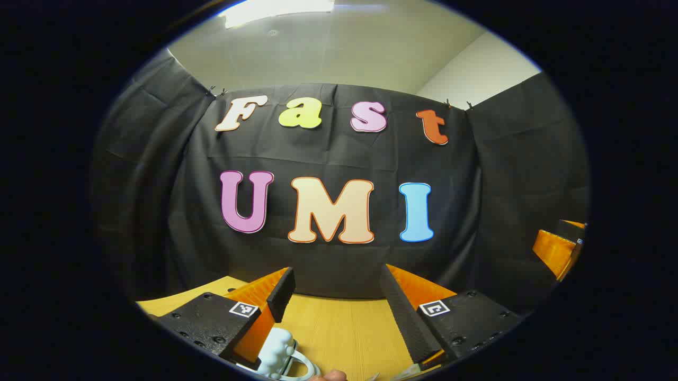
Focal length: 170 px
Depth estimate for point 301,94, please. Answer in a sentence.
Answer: The camera is 0.800 metres from point 301,94.
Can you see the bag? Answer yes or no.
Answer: no
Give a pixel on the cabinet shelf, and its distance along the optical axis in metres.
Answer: The camera can't see the cabinet shelf from here.
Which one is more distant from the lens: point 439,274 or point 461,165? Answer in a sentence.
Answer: It would be point 461,165.
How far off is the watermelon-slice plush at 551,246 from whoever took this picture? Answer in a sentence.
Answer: No watermelon-slice plush in view, so I can't say.
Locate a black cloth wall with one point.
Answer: 339,159
